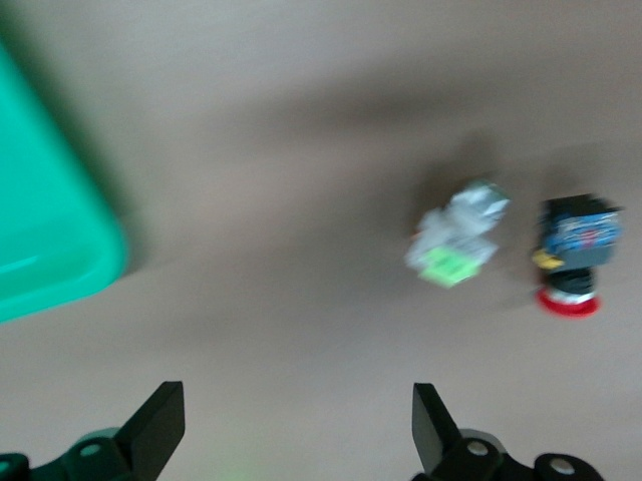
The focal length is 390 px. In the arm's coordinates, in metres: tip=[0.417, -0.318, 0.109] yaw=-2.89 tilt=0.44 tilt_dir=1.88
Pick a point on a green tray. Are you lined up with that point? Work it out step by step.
Green tray: at (63, 250)
Where the gripper would land: (303, 247)
Offset right in the picture ≈ -0.162 m
Offset up in the picture ≈ 0.005 m
Picture right, in the arm's axes = (cos(yaw), sin(yaw)) = (cos(-2.89), sin(-2.89)) = (-0.969, -0.249)
Picture up, in the arm's axes = (-sin(yaw), cos(yaw)) = (0.249, -0.969)
Move = offset right × picture right + offset up × picture up = -0.162 × (-0.969, -0.249) + 0.005 × (0.249, -0.969) = (0.158, 0.035) m
Target = tip + move = (0.417, -0.318) + (0.158, 0.035) = (0.575, -0.283) m
Distance to move = √(0.158² + 0.035²) = 0.162 m
Lined up (within 0.02 m)? 0.162 ≥ 0.02, so no
